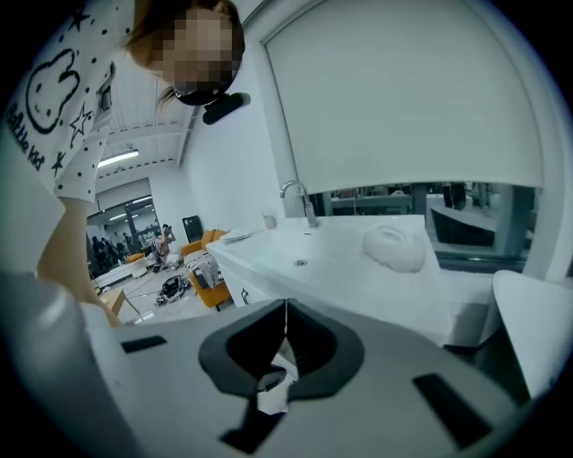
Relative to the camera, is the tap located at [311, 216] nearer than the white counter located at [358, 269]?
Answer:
Nope.
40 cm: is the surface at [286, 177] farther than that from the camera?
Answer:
Yep.
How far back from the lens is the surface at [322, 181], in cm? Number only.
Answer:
84.0
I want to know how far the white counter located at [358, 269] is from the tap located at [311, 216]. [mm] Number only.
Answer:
383
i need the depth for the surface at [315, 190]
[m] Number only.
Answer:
0.903
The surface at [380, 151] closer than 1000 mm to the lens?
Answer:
Yep.
